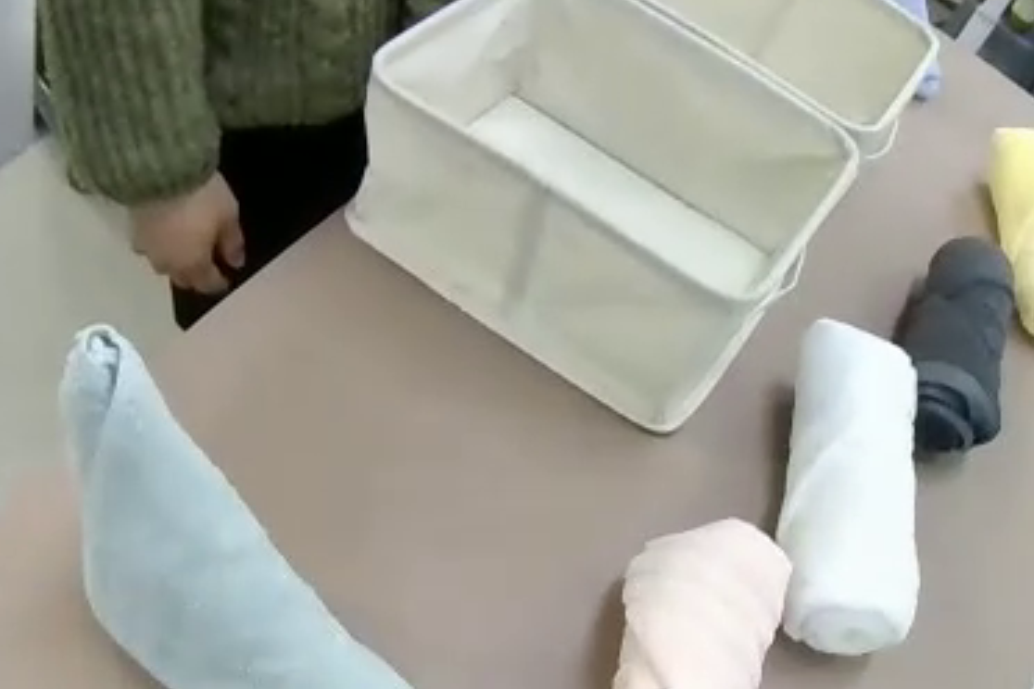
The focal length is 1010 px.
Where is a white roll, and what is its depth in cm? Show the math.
Pixel: (846, 529)
Edges: (787, 488), (912, 486)
Size in pixels = sqrt((912 - 787)^2 + (488 - 486)^2) = 125 px
True size: about 8.0 cm
Depth = focal length * true size / size in pixels = 1010 * 8.0 / 125 = 64.6 cm
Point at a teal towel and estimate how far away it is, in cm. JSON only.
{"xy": [190, 584], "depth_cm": 40.2}
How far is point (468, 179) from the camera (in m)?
0.580
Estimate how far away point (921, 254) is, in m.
0.856
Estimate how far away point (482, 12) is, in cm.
64.4
